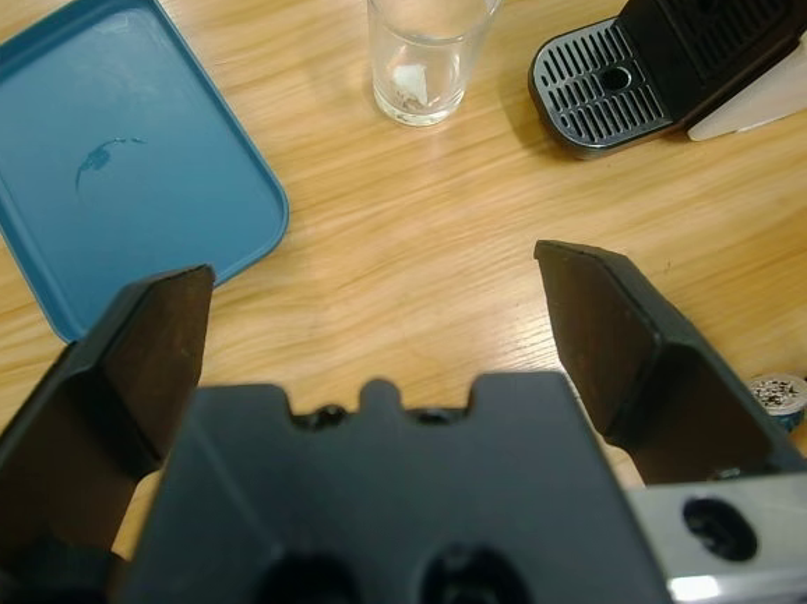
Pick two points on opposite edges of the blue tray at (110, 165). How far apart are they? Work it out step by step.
Real span ≈ 17.3 cm
Edges: (1, 231), (221, 97)
Apparent span = √((221 − 1)² + (231 − 97)²) = 258 px
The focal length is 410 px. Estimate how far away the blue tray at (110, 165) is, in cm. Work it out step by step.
Distance = focal length × real span ÷ apparent span = 410 × 17.3 ÷ 258 = 27.5 cm
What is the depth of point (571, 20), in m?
0.303
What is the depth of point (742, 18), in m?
0.200
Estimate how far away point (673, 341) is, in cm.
7.1
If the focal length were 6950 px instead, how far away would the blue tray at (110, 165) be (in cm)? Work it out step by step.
Distance = focal length × real span ÷ apparent span = 6950 × 17.3 ÷ 258 = 466.0 cm
